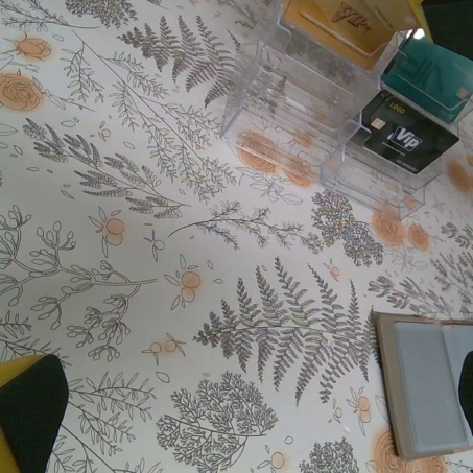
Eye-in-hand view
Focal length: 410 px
Teleop check — nudging the hand 500 mm forward, would it still be short of the black card?
no
How much lateral travel brings the tool tip in line with the black card, in millimeters? Use a full sentence.
The left/right displacement of the black card relative to the tool tip is 129 mm to the right.
